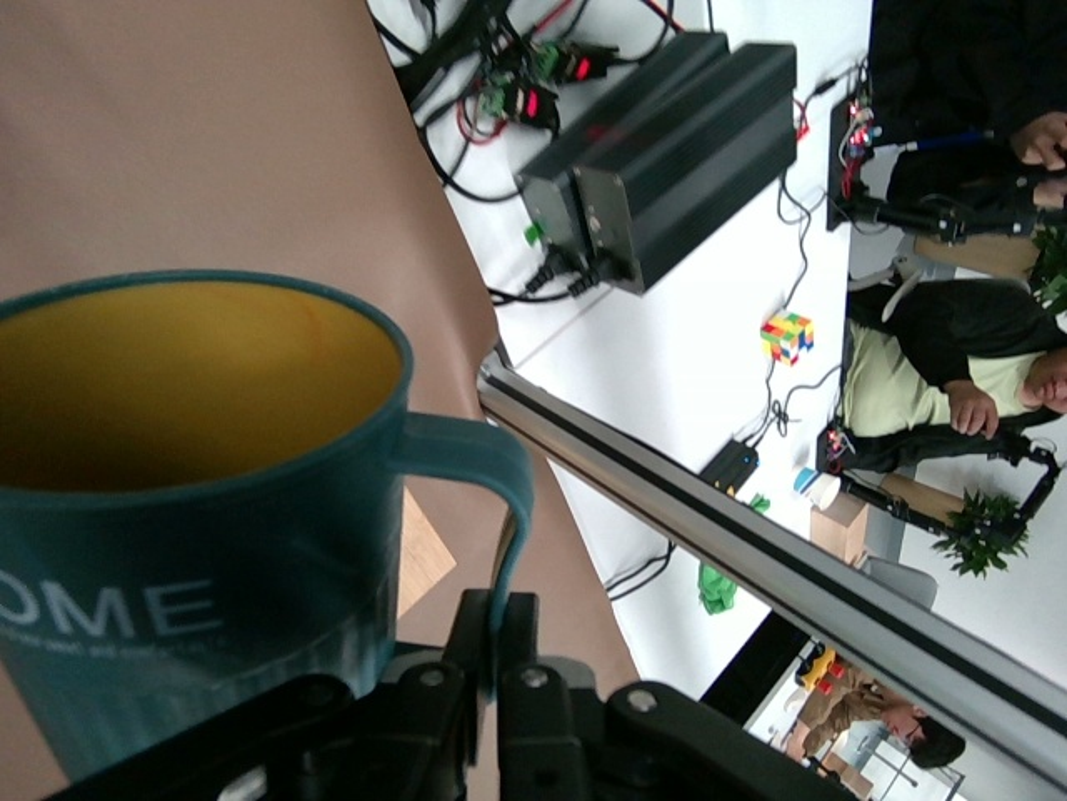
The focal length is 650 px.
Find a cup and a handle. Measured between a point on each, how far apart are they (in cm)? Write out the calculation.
Cup: at (212, 441), depth ≈ 16.0 cm
Handle: at (450, 449), depth ≈ 12.0 cm
Gap in the image plane ≈ 6.5 cm
Depth gap = 16.0 − 12.0 = 4.0 cm
Straight-line distance = √(gap in the image plane² + depth gap²) = √(6.5² + 4.0²) = 7.6 cm
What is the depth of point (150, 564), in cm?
8.9
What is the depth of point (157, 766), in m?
0.09
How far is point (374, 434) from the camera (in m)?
0.11
